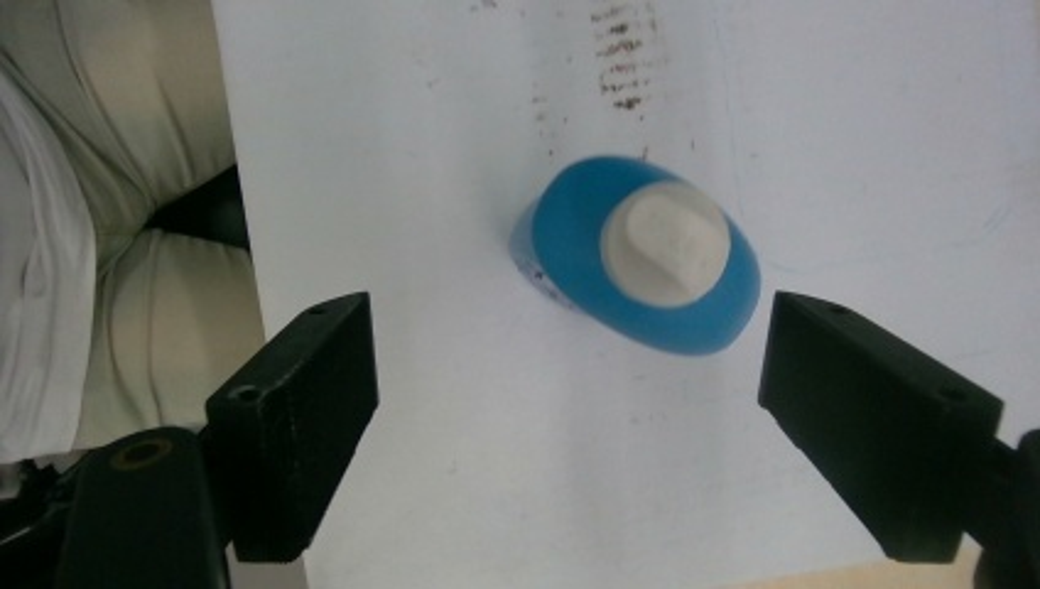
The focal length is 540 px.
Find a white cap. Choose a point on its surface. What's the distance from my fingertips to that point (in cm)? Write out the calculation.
Where the fingertips would meet: pixel (561, 325), depth ≈ 11.2 cm
White cap: pixel (665, 229), depth ≈ 14.1 cm
Forward = object depth − fingertip depth = 14.1 − 11.2 = 2.9 cm
Right of the fingertips ≈ 3.0 cm
Down from the fingertips ≈ -2.4 cm
Straight-line distance = √(forward² + right² + down²) = √(2.9² + 3.0² + (-2.4)²) = 4.8 cm
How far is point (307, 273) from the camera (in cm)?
31.9
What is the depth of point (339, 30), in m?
0.314
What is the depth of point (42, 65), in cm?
40.5
